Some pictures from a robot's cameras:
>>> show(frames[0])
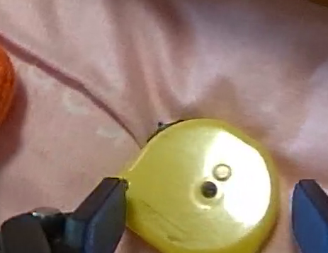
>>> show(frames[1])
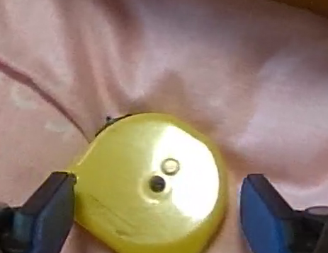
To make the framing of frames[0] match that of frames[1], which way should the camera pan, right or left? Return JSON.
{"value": "right"}
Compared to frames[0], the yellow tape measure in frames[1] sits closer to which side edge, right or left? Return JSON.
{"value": "left"}
